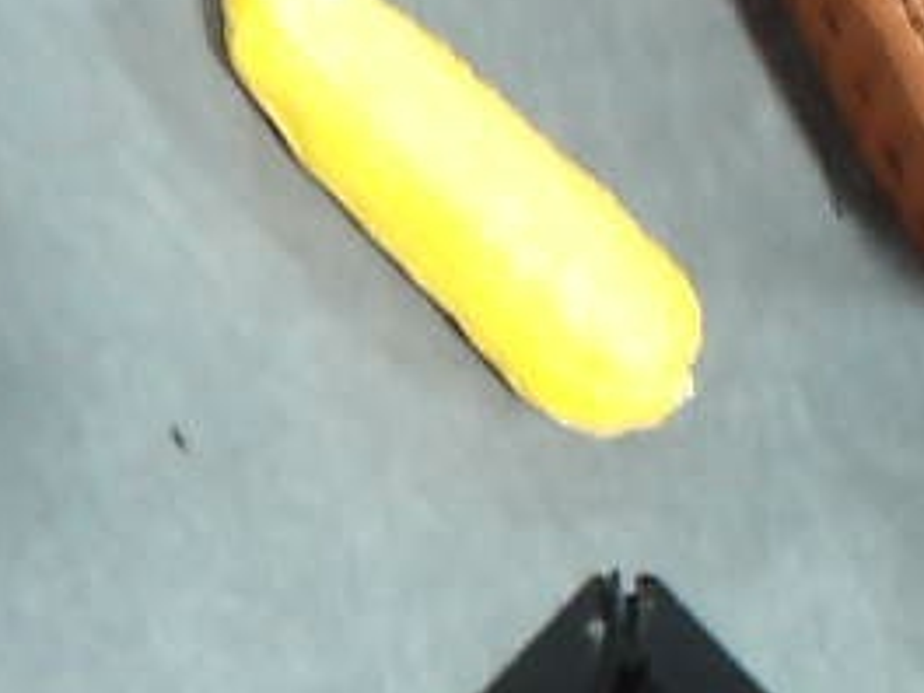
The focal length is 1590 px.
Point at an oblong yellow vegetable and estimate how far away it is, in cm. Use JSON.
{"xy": [498, 222], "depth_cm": 33.4}
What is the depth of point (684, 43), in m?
0.42
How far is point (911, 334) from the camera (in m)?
0.43
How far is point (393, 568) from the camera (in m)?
0.34
